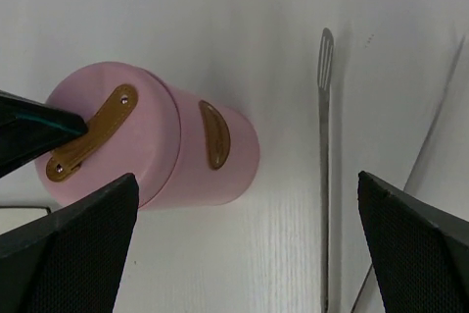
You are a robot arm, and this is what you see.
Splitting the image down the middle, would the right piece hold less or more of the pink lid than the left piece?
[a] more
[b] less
b
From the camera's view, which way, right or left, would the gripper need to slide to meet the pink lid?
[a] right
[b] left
b
